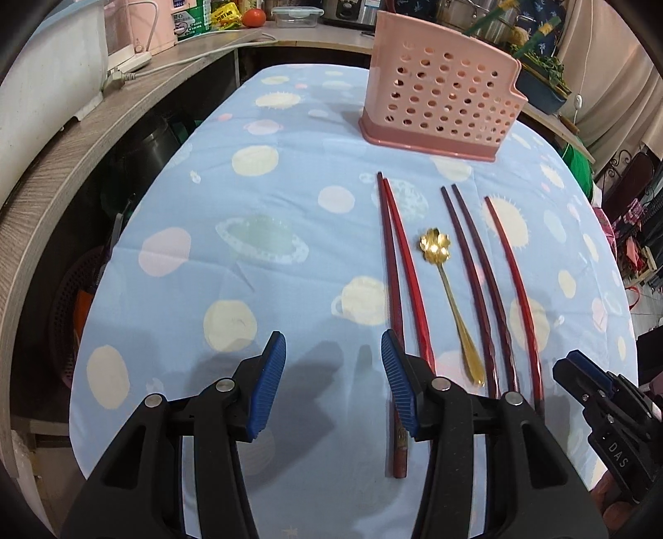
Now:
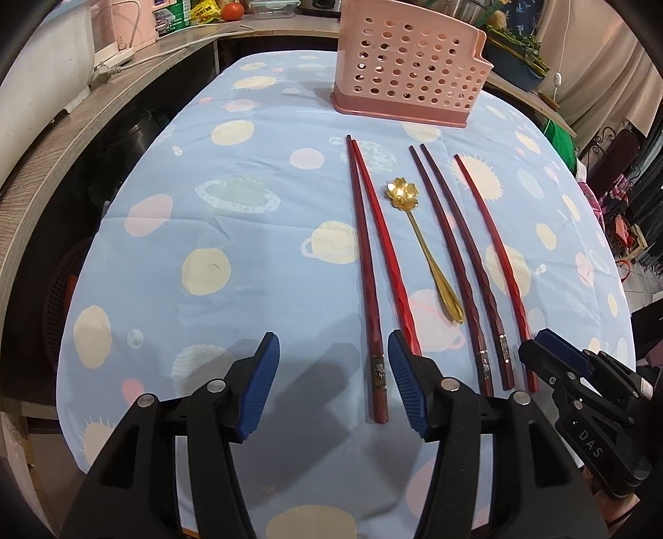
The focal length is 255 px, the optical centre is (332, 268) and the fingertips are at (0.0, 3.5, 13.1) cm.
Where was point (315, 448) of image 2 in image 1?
[335, 498]
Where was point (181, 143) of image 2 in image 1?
[199, 167]
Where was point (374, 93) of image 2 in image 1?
[406, 124]
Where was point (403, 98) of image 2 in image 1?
[435, 130]
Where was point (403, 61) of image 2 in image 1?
[440, 92]
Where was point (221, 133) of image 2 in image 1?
[242, 160]
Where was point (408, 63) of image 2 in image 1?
[444, 94]
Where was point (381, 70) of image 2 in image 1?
[416, 100]
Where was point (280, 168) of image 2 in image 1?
[307, 210]
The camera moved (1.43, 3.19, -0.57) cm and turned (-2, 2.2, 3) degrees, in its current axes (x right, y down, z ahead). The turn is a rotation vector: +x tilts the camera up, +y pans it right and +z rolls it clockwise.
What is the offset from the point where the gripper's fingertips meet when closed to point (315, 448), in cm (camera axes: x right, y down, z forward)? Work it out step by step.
In image 1: (335, 498)
Lens distortion: too large to triangulate
Estimated depth: about 11.2 cm
Right of the camera: about -0.9 cm
Down from the camera: about 9.6 cm
Offset = (right, down, depth) - fingertips = (-0.9, 9.6, 11.2) - (0.0, 3.5, 13.1) = (-0.9, 6.1, -1.9) cm
Between the fingers? no
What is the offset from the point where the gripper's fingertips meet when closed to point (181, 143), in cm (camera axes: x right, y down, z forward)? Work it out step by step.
In image 1: (199, 167)
Lens distortion: too large to triangulate
Estimated depth: about 20.7 cm
Right of the camera: about -15.6 cm
Down from the camera: about -13.0 cm
Offset = (right, down, depth) - fingertips = (-15.6, -13.0, 20.7) - (0.0, 3.5, 13.1) = (-15.6, -16.5, 7.6) cm
Between the fingers? no
